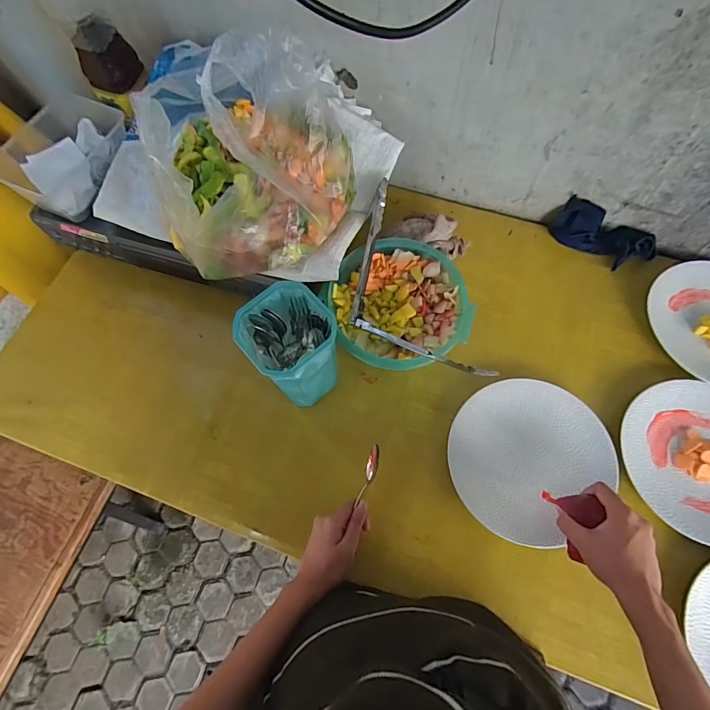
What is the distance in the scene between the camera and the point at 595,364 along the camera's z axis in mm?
591

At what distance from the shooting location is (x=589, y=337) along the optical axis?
61.0 cm

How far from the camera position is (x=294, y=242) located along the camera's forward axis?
51.6cm

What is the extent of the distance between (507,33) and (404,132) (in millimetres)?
191

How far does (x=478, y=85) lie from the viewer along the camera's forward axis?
1.727 feet

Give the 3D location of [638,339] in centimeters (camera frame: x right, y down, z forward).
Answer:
(40.7, -2.2, 59.5)

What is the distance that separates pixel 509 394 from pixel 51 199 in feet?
2.248

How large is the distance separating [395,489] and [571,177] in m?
0.508

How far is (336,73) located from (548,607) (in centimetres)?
72.8

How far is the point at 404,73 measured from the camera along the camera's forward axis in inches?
21.39

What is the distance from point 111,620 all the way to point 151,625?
0.365 ft

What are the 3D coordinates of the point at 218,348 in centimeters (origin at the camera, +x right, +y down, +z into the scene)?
(-20.4, -1.0, 61.9)

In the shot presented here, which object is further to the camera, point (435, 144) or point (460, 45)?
point (435, 144)

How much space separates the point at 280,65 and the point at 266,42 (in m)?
0.030

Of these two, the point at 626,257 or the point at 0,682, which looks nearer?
the point at 626,257

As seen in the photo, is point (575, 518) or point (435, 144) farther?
point (435, 144)

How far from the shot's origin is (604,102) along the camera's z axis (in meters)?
0.494

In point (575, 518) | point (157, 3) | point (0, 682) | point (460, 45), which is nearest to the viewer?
point (575, 518)

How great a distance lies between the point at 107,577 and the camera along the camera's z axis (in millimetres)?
1202

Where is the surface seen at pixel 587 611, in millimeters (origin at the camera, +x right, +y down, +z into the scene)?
(270, 298, 480)

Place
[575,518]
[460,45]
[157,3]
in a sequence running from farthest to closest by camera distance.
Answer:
[157,3] → [460,45] → [575,518]

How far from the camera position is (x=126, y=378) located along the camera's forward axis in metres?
0.601

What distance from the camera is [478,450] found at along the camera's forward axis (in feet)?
1.742
